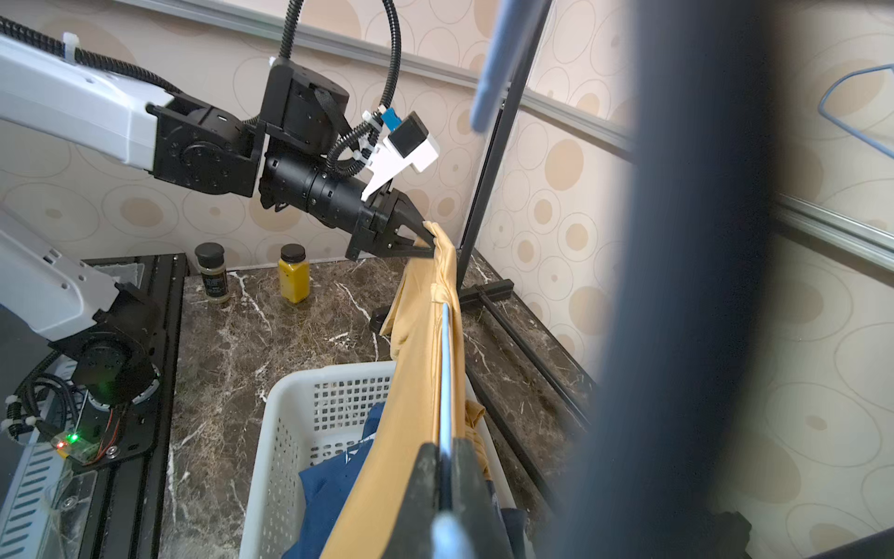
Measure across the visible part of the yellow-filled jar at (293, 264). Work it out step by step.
Real span ≈ 11.4 cm
Opposite edges: (293, 243), (294, 303)
Span in pixels = √((294 - 293)² + (303 - 243)²) = 60 px
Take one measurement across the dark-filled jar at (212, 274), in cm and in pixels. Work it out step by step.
Real span ≈ 10.8 cm
Opposite edges: (208, 242), (216, 301)
Span in pixels = √((216 - 208)² + (301 - 242)²) = 60 px
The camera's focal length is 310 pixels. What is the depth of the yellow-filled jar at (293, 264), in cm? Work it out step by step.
Depth = focal length · real span / span in pixels = 310 · 11.4 / 60 = 58.9 cm
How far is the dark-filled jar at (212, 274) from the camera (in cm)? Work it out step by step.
Depth = focal length · real span / span in pixels = 310 · 10.8 / 60 = 55.8 cm
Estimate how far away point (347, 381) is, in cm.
42.5
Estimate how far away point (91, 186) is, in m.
0.525
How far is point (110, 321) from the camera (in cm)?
34.3
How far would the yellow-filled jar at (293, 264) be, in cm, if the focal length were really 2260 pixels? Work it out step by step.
Depth = focal length · real span / span in pixels = 2260 · 11.4 / 60 = 429.4 cm
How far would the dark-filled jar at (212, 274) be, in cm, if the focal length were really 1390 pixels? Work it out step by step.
Depth = focal length · real span / span in pixels = 1390 · 10.8 / 60 = 250.2 cm
